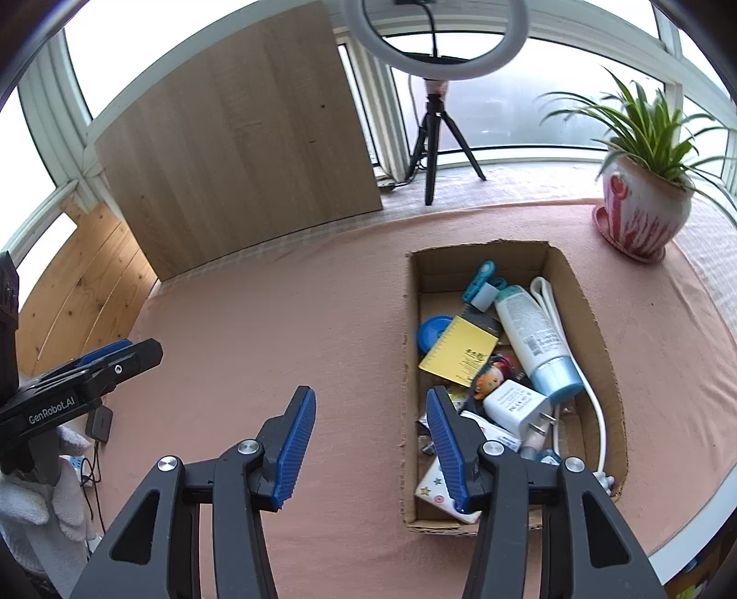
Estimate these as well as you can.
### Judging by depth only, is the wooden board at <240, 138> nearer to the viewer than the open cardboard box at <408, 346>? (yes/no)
no

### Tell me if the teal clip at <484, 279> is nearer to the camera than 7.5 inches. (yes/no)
no

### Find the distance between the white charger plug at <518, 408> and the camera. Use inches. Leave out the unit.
7.0

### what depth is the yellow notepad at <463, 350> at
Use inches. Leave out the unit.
9.5

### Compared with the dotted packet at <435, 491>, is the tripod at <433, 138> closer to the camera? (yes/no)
no

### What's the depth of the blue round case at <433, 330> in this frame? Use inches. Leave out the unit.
10.5

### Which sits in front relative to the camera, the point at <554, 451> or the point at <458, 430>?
point at <458, 430>

